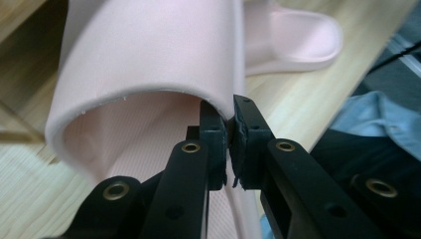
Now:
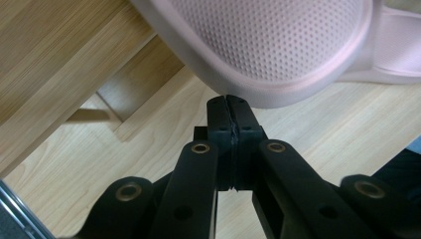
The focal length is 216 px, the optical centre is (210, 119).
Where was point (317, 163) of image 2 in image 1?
hidden
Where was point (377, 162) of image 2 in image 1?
[307, 143]
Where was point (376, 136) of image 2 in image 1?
[301, 120]
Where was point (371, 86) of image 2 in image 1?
[288, 75]
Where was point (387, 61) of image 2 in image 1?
[292, 50]
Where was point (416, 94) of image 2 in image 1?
[325, 78]
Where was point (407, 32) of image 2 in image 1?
[302, 26]
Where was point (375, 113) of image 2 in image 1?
[296, 98]
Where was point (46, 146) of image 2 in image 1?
out of view
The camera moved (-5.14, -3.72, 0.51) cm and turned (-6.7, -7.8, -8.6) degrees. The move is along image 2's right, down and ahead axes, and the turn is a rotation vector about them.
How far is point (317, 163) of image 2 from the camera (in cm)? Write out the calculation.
Same point in image 1: hidden, so can't triangulate
Depth ~ 31.1 cm
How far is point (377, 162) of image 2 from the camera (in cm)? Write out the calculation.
Same point in image 1: (307, 143)
Lens distortion: small
Without the rotation = (307, 143) rotated by (6.7, 7.8, 8.6) degrees = (340, 136)
Shift in x = 340 - 377 = -37 px
Pixels from centre = 340 - 210 = 130 px
Depth = (focal length * move right - pixels from centre * move ahead) / shift = (216 * (-5.14) - 130 * 0.51) / (-37) = (-1110.24 - 66.3) / (-37) = -1176.54 / (-37) = 31.8 cm
